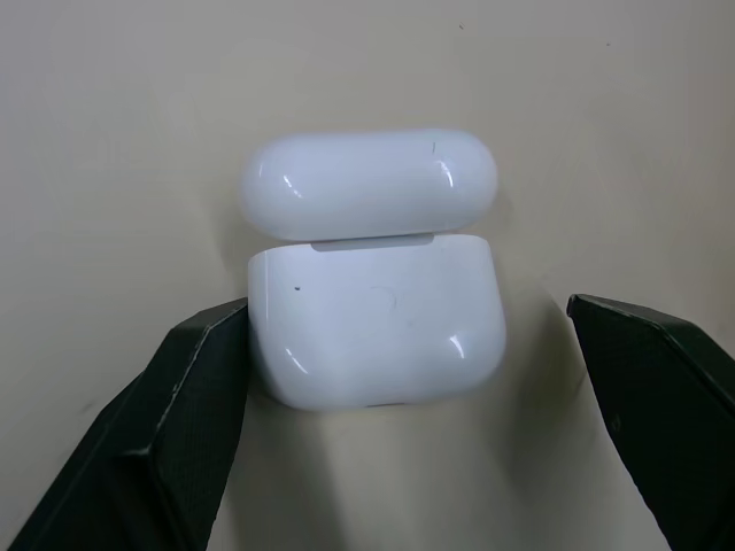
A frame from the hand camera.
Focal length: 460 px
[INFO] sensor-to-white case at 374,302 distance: 0.088 meters
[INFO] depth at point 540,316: 0.104 meters
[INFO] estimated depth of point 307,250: 0.090 meters
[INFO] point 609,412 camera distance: 0.084 meters
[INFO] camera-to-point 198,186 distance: 0.111 meters
